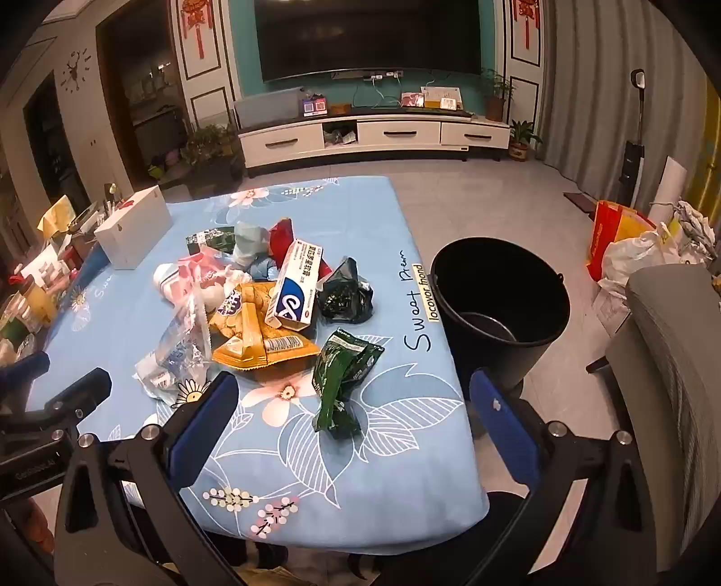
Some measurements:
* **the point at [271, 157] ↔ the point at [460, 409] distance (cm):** 197.9
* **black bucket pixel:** [500, 302]
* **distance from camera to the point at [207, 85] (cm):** 148.2
